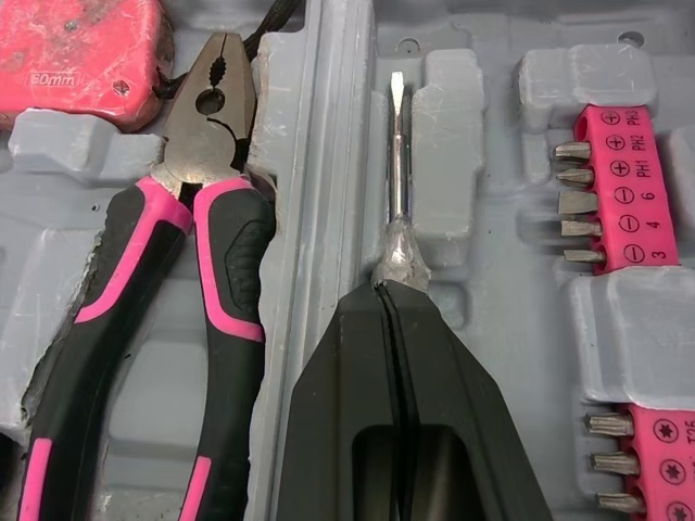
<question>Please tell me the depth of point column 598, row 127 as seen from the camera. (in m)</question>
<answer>Approximately 0.109 m.</answer>
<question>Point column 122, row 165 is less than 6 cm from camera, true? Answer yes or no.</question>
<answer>no</answer>
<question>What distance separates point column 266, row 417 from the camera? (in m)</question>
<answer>Looks like 0.095 m.</answer>
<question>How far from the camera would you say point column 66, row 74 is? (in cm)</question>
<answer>Estimated at 13.4 cm.</answer>
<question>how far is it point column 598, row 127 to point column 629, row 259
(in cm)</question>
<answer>3.7 cm</answer>
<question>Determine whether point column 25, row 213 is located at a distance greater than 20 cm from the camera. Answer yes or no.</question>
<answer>no</answer>
